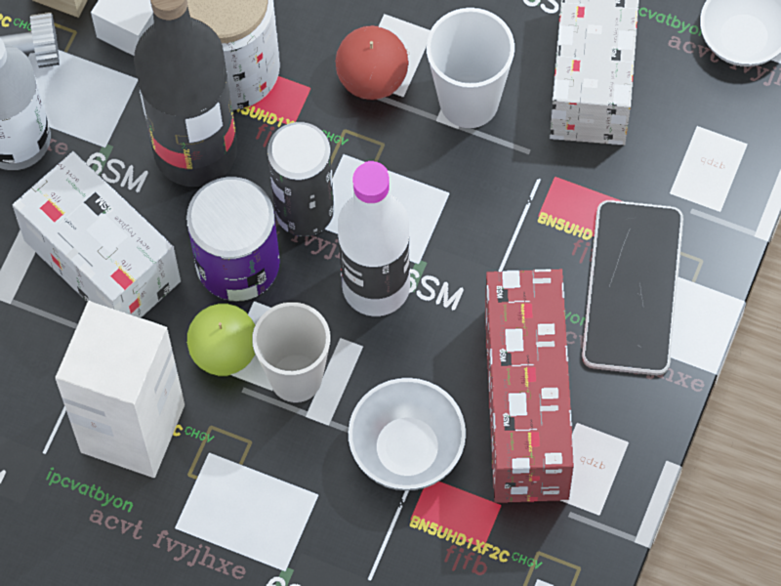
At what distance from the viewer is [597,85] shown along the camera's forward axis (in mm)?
2635

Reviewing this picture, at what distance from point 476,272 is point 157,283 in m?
0.282

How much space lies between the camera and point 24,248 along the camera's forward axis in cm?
267.3

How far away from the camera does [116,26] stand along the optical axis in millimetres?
2702

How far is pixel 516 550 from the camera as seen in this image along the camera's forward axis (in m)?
2.564

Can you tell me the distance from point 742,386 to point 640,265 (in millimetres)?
860

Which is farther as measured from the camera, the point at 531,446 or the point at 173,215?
the point at 173,215

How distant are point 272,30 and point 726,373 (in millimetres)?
1030

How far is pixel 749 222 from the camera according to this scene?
2.673 m

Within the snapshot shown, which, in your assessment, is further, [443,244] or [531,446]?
[443,244]

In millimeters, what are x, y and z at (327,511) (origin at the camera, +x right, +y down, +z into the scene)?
(-54, 187, 2579)

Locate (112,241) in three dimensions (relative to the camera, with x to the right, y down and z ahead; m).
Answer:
(-0.238, -0.044, 2.586)

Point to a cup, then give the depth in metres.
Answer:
(470,64), 2.709 metres

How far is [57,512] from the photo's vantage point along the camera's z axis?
2.582 meters

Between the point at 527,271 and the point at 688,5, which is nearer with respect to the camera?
the point at 527,271

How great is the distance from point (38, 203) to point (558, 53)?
0.473m

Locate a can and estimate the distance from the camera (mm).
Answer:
(301, 179), 2553 mm

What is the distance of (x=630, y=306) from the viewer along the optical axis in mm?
2636

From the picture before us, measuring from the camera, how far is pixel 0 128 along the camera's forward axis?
103.09 inches
